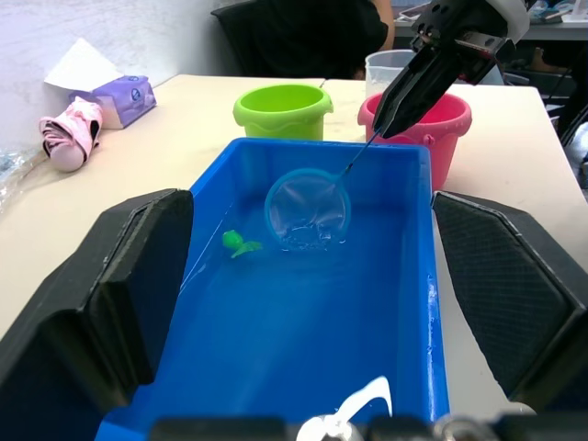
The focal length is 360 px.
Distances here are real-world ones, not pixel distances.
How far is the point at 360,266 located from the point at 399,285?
0.033 metres

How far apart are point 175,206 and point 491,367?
0.075m

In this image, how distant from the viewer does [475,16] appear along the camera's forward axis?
0.229 metres

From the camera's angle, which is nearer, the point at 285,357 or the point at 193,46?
the point at 285,357

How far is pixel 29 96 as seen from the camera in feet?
1.940

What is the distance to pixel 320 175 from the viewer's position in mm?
322

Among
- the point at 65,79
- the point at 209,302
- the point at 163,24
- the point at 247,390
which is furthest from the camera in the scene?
the point at 163,24

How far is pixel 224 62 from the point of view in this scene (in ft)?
3.428

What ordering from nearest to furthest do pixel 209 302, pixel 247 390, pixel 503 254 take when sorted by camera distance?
pixel 503 254 < pixel 247 390 < pixel 209 302

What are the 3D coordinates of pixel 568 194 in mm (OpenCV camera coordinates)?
(290, -26, 370)

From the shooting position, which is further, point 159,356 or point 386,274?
point 386,274

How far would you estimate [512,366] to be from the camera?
67 millimetres

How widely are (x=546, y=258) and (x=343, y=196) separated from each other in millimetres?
257

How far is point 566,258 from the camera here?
62mm

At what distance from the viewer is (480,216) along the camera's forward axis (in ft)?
0.248

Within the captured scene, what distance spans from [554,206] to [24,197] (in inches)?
24.21

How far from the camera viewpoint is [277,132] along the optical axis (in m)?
0.378

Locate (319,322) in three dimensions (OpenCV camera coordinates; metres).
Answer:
(0.020, 0.071, 0.248)

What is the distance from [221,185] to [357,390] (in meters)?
0.200

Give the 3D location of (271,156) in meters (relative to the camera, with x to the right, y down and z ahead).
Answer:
(-0.019, -0.061, 0.352)

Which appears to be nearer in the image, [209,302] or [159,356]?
[159,356]

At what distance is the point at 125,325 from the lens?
61mm

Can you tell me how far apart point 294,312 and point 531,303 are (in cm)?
20.6
